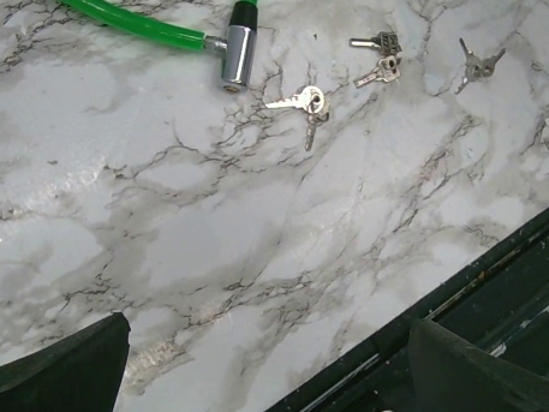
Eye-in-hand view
Operator: how far in front of the tool tip is the small metal key at (385, 43), along the approach
Options: 30 cm | 64 cm
Robot: 30 cm
Operator: Is the small metal key at (385, 43) on the gripper's right or left side?
Options: left | right
Robot: right
